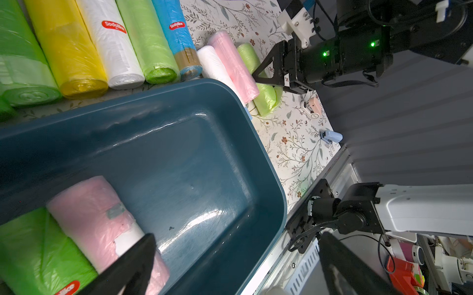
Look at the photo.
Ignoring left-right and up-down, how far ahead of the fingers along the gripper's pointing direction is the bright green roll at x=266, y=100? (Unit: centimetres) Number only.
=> 28.9
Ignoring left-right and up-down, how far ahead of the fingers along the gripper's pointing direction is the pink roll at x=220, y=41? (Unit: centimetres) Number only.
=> 28.9
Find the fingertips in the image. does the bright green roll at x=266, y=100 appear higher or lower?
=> higher
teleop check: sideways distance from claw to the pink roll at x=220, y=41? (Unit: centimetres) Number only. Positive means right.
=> -2.7
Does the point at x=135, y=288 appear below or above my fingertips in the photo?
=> below
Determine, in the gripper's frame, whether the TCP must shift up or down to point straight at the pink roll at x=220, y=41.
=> up
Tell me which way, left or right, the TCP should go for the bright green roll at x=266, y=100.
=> right
